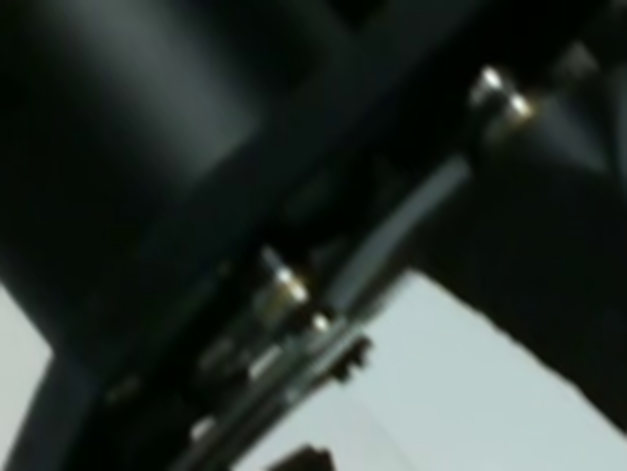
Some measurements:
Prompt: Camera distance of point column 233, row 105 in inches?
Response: It's roughly 6.1 inches from the lens.

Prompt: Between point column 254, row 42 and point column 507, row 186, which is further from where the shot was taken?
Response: Point column 254, row 42 is the more distant one.

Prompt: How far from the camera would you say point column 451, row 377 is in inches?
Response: 29.6 inches, roughly.

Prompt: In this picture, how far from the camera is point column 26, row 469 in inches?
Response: That's 6.1 inches.

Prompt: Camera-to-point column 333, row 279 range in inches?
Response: Depth: 5.7 inches.

